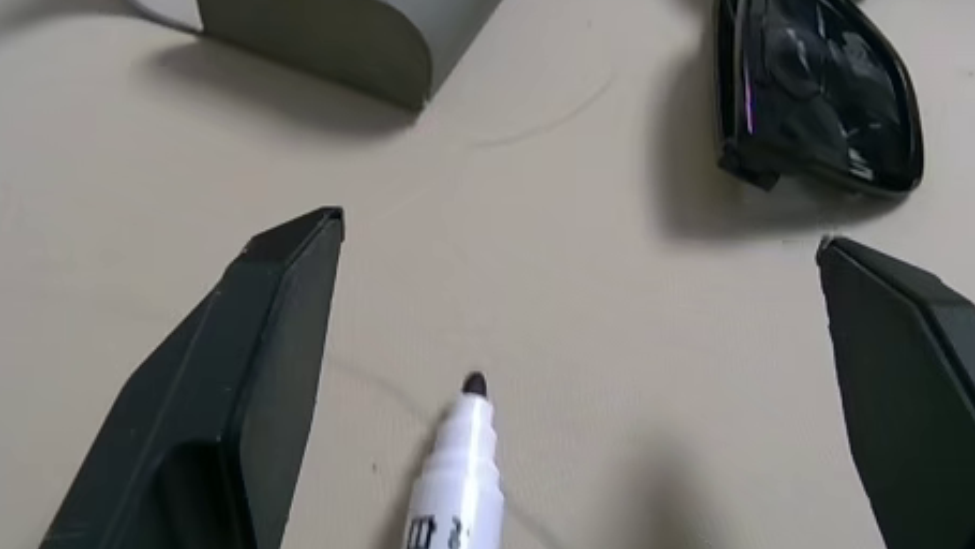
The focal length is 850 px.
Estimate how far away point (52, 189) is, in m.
0.169
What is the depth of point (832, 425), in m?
0.155
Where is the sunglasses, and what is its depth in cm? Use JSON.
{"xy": [808, 56], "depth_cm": 18.9}
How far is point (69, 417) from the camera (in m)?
0.139
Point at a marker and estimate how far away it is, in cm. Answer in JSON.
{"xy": [453, 490], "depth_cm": 12.8}
